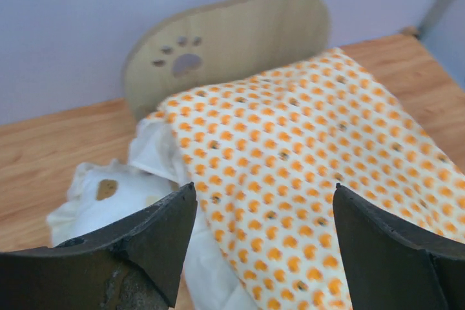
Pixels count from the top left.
the pillow at <112, 190> less than 0.87 m from the end effector fingertips
(Y/N)
=> Y.
